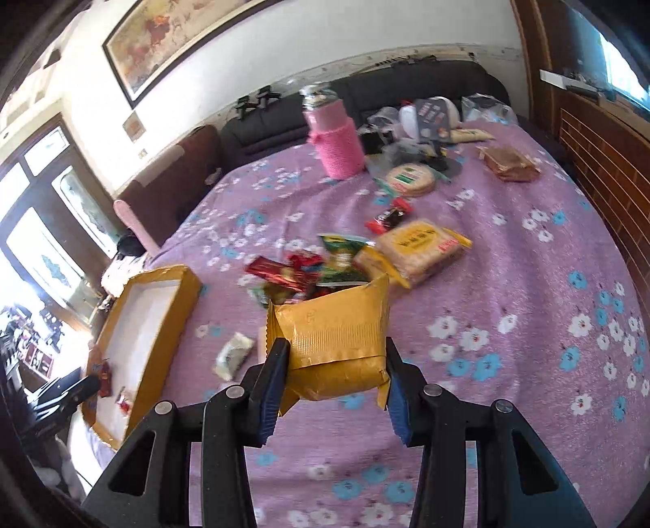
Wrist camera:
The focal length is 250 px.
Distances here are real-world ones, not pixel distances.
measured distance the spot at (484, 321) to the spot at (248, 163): 168 centimetres
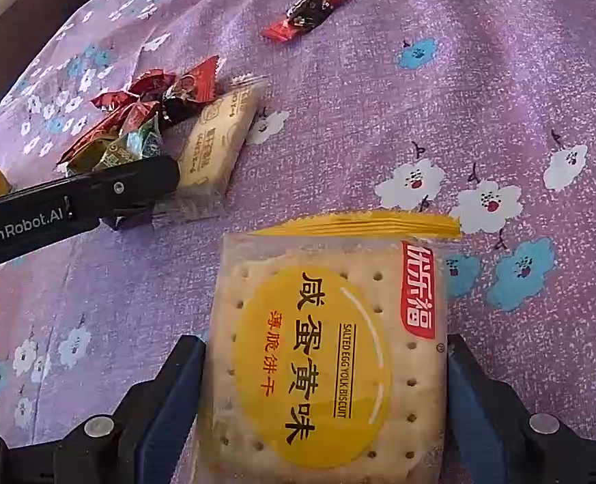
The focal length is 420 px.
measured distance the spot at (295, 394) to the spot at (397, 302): 4 centimetres
